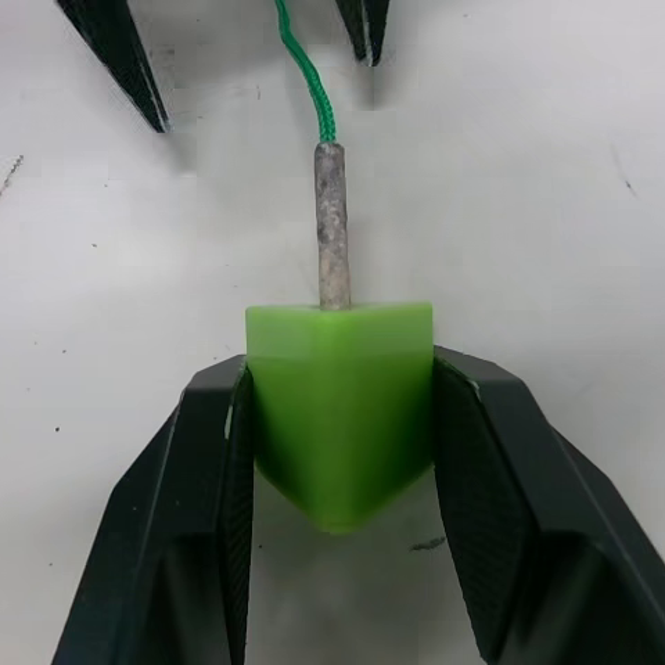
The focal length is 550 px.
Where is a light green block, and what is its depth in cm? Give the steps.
Location: (342, 377)
Endpoints: (339, 312), (343, 531)
Apparent span = sqrt((343 - 339)^2 + (531 - 312)^2) = 219 px
Actual span: about 3.1 cm
Depth = focal length * actual span / apparent span = 550 * 3.1 / 219 = 7.8 cm
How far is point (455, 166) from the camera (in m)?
0.108
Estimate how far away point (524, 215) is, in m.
0.104
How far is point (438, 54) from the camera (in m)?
0.116
